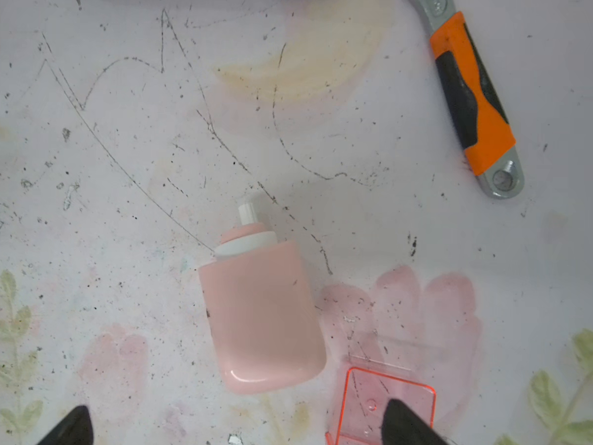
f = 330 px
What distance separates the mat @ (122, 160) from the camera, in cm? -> 24
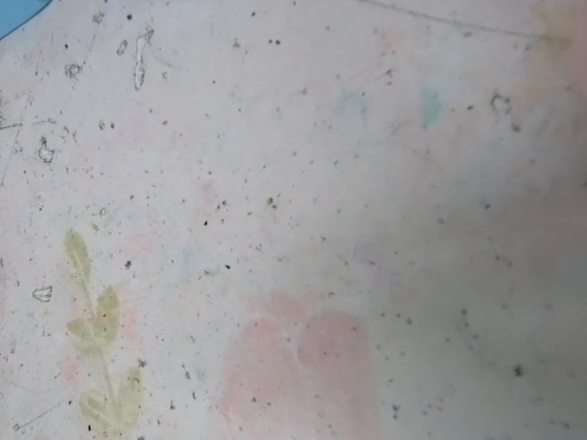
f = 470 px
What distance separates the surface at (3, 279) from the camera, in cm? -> 21
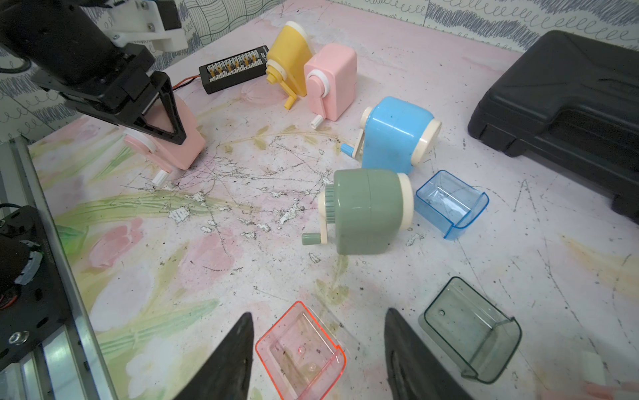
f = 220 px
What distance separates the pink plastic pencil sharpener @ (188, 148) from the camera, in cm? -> 31
